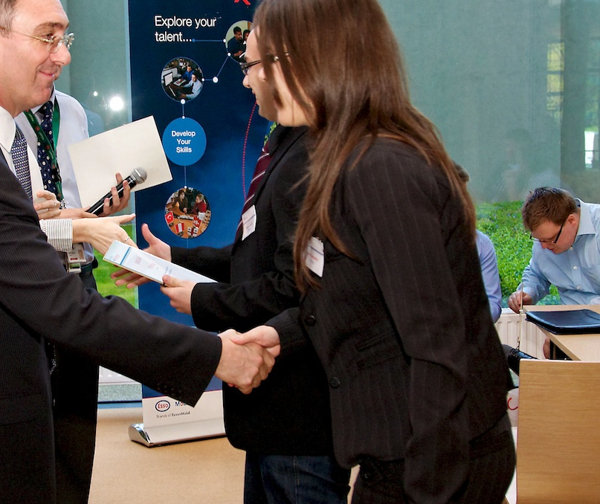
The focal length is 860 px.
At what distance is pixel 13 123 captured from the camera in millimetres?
2021

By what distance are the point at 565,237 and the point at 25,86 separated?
310 cm

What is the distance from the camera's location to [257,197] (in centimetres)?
204

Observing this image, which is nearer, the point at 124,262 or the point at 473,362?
the point at 473,362

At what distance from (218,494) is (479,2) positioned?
383 cm

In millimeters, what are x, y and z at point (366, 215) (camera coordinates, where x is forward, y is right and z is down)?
(1382, 105, -59)

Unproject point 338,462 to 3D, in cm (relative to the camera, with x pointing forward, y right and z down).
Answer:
(144, 6, 35)

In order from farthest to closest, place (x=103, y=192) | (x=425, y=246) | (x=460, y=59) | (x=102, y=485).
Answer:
(x=460, y=59), (x=102, y=485), (x=103, y=192), (x=425, y=246)

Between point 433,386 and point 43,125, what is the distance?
2424mm

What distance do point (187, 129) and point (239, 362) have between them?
9.86ft

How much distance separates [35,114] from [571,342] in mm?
2246

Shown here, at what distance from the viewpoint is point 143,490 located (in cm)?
417

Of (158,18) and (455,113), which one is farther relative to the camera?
(455,113)

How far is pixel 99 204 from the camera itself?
2927 millimetres

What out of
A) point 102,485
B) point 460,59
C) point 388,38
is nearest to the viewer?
point 388,38

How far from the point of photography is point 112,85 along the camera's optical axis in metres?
5.71

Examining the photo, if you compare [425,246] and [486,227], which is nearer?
[425,246]

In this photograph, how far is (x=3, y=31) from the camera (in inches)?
78.4

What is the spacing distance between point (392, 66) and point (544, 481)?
4.90 ft

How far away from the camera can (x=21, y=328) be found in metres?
1.75

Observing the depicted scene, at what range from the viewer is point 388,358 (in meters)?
1.45

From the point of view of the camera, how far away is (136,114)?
4.68 meters

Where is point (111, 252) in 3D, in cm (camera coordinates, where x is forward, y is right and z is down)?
(225, -49, 0)
